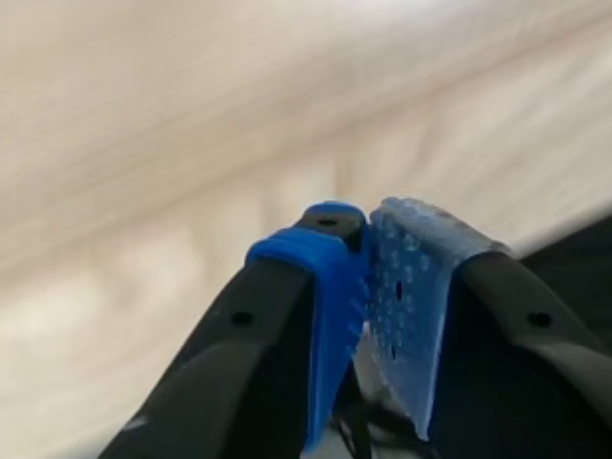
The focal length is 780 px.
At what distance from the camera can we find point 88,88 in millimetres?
168

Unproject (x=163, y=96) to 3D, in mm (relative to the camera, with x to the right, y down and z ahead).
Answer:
(-31, -29, 169)

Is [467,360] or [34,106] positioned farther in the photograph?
[34,106]

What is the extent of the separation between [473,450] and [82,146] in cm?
10.8

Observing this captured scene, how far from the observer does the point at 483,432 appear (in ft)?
0.313

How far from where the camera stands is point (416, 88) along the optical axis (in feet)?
0.562

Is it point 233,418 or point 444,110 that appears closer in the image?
point 233,418

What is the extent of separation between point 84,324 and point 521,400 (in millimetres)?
107

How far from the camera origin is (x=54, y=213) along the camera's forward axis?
0.546 feet

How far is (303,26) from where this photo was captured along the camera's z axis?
17.1 cm

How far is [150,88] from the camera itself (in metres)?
0.169

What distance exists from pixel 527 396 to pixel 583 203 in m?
0.098

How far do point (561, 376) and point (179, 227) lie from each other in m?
0.105

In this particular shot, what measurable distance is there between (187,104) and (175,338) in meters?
0.050

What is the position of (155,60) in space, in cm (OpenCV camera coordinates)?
(-3.3, -3.7, 16.9)

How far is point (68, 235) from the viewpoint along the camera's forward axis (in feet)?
0.546

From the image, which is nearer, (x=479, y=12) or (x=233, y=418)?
(x=233, y=418)

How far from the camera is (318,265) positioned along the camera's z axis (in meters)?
0.105

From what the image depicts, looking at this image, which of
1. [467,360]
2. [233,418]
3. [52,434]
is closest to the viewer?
[233,418]

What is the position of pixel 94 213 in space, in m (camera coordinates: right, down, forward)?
(-0.045, -0.003, 0.167)

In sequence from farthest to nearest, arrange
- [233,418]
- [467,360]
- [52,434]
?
[52,434], [467,360], [233,418]

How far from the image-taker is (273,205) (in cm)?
16.9

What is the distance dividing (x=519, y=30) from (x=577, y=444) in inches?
4.71
